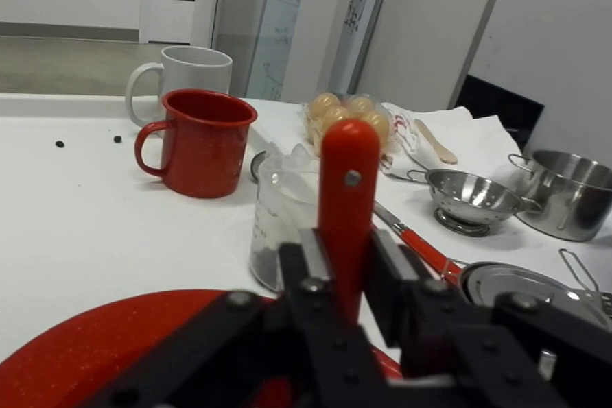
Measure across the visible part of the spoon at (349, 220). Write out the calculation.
Physical size: about 1.7 cm
Opposite edges: (317, 219), (371, 221)
Size in the image = sqrt((371 - 317)^2 + (221 - 219)^2) = 54 px
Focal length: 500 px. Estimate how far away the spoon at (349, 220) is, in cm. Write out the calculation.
Depth = focal length * physical size / size in the image = 500 * 1.7 / 54 = 15.7 cm
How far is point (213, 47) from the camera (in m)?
2.058
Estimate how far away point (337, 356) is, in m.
0.095
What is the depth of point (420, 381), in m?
0.101
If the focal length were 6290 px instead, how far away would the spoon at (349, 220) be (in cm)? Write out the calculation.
Depth = focal length * physical size / size in the image = 6290 * 1.7 / 54 = 198.0 cm
